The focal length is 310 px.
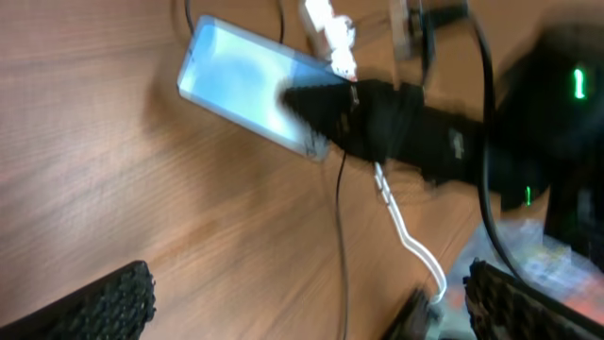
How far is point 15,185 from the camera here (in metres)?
0.275

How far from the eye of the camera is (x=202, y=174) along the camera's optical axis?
0.388m

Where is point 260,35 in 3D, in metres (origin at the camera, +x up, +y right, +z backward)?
(0.208, -0.066, -0.470)

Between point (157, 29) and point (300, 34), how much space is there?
9.46 inches

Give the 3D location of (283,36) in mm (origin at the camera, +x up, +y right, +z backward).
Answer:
(220, -32, -501)

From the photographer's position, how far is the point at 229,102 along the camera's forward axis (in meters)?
0.280

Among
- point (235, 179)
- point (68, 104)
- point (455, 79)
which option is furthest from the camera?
point (455, 79)

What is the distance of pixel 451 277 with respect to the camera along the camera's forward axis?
30.28 inches

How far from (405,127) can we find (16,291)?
0.356m

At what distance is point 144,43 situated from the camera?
14.20 inches

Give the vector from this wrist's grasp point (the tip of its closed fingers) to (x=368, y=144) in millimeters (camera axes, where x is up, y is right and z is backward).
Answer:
(53, 48, -123)

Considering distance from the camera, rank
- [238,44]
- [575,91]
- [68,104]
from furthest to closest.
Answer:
[68,104] > [238,44] > [575,91]

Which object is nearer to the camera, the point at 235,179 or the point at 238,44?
the point at 238,44

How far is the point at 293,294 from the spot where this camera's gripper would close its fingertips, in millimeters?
390

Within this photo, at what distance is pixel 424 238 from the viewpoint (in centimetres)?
70.8

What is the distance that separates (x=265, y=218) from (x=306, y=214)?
7.6cm

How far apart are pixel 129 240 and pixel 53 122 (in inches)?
5.46

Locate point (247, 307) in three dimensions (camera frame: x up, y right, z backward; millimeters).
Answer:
(-182, -73, -407)

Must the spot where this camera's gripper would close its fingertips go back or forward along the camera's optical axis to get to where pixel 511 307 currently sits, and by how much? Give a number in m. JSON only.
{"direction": "back", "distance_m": 0.026}

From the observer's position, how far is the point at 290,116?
0.871 feet

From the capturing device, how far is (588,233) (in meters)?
0.185

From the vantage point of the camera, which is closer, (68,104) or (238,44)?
(238,44)

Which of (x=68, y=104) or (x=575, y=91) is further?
(x=68, y=104)

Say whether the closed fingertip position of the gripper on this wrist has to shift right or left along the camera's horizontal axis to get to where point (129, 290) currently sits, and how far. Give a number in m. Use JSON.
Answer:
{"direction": "left", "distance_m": 0.047}

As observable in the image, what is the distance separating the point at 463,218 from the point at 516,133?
0.745m

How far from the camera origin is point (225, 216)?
40.0cm

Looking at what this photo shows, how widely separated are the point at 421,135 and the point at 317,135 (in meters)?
0.081
